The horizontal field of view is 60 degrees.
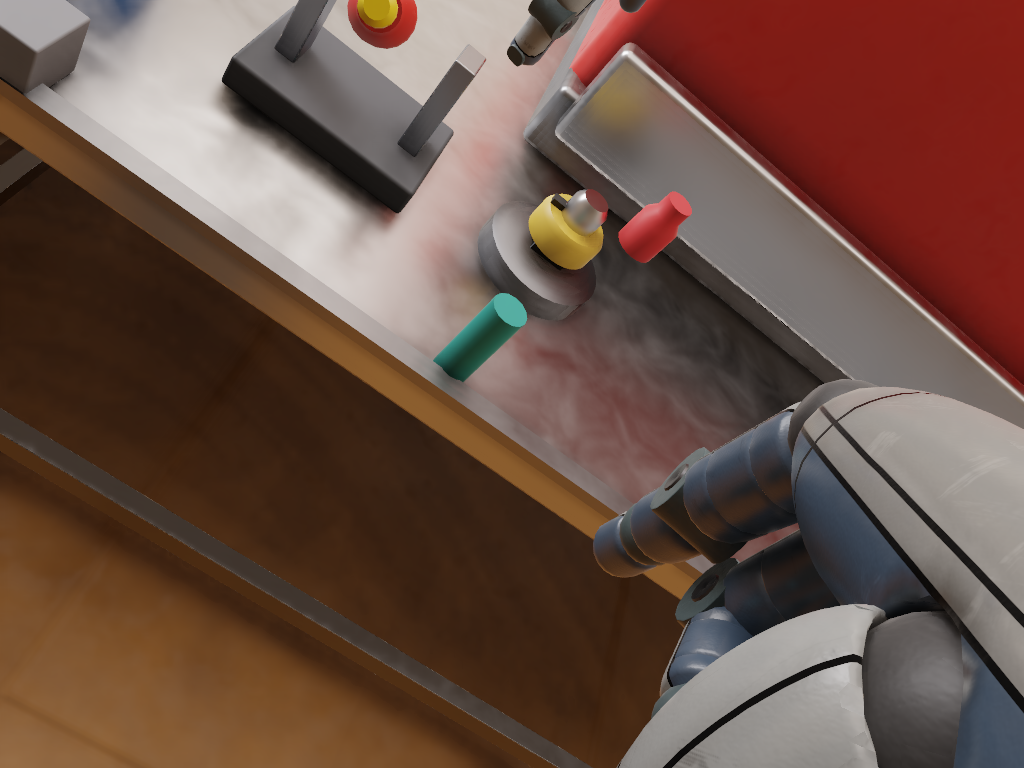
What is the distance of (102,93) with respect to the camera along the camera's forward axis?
654 mm

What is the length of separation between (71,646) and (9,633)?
7.8 cm

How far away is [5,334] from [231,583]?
1.874 feet

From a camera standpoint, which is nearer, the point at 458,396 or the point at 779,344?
the point at 458,396

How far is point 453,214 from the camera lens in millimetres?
822

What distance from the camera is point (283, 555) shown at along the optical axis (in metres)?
1.46

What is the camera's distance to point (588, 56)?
91.7 cm

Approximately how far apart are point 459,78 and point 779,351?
52.9 centimetres

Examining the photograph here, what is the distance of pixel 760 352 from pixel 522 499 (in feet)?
2.94

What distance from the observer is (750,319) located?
3.378 feet

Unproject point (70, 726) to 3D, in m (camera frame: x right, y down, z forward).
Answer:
(-0.577, 0.448, 1.163)

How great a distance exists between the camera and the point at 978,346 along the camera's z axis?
976 millimetres

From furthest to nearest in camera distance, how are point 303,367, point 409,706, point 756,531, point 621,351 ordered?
point 303,367 → point 409,706 → point 621,351 → point 756,531

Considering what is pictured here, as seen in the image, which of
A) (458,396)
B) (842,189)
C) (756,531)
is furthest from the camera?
(842,189)

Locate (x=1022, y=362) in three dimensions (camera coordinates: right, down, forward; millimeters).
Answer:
(579, -24, 1009)

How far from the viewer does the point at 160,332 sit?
5.050 feet

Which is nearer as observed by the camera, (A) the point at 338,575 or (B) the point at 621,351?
(B) the point at 621,351

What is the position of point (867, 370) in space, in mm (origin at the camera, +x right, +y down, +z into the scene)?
(401, -15, 1004)

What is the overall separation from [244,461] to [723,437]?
910mm

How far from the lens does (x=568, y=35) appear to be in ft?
3.78

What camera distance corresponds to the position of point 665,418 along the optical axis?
851 millimetres

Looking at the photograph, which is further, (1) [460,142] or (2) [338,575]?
(2) [338,575]

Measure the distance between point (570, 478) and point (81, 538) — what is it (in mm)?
897
